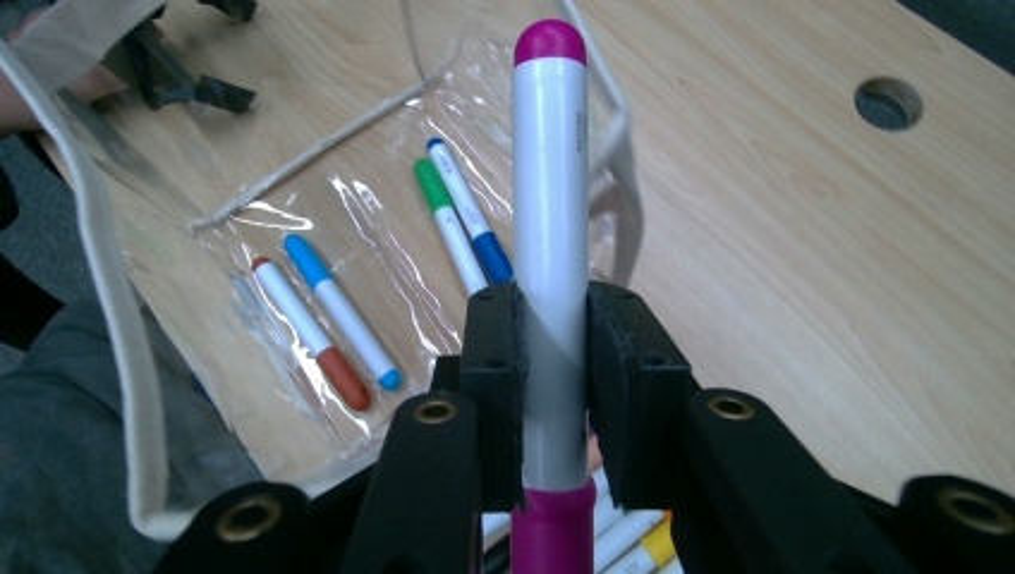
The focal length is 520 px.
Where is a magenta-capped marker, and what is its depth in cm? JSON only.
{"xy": [551, 39], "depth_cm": 10.2}
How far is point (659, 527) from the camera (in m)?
0.300
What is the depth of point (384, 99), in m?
0.417
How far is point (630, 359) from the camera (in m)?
0.076
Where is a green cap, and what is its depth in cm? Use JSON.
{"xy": [434, 192], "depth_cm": 37.0}
